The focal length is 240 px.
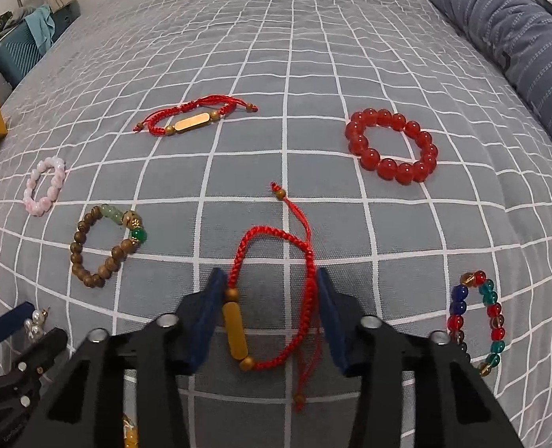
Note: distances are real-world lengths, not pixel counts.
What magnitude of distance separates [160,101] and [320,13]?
374mm

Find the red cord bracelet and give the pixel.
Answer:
(274,297)

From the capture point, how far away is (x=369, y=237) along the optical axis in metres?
0.13

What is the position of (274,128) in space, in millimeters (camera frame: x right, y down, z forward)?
(-1, -71, 171)

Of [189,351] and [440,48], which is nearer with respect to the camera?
[189,351]

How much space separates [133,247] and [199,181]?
0.06 metres

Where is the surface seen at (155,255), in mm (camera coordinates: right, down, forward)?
(-70, 19, 129)

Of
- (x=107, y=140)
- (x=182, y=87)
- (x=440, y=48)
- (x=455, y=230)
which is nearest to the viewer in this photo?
(x=455, y=230)

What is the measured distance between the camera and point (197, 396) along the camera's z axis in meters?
0.10

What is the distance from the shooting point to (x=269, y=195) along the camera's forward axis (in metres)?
0.14

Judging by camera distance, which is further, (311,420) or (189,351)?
(311,420)

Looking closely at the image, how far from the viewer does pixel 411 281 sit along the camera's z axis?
12.2cm

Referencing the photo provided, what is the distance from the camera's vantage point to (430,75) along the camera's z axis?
226 millimetres

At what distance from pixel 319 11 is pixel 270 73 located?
12.16 inches

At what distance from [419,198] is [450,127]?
0.11 meters

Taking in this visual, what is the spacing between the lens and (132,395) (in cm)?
9.6

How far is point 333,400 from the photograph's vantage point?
0.10 m

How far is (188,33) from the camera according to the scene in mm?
300
